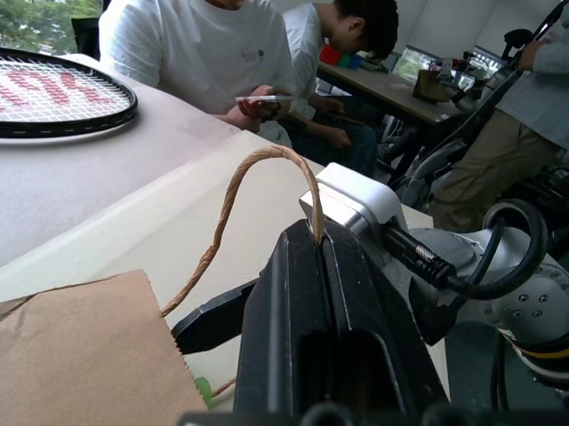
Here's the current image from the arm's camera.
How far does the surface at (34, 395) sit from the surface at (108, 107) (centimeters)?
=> It comes to 46.6 cm.
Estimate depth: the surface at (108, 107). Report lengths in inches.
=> It's 19.6 in away.
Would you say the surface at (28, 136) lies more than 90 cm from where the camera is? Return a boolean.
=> False
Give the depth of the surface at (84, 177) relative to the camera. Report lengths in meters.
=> The depth is 0.386 m.
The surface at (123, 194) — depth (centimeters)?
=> Looks like 38.5 cm.
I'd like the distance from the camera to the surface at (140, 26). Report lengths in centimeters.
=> The depth is 76.1 cm.
